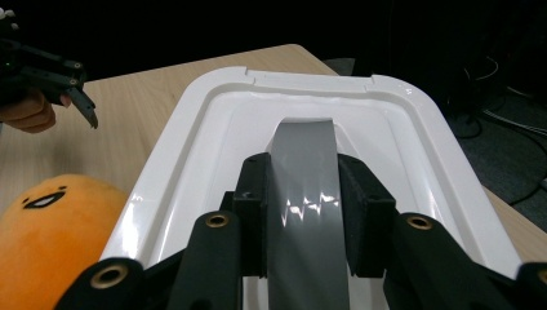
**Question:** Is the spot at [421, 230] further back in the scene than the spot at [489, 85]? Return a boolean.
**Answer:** false

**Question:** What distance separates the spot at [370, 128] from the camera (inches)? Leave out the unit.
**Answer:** 7.0

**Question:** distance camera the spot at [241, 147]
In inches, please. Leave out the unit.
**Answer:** 6.1

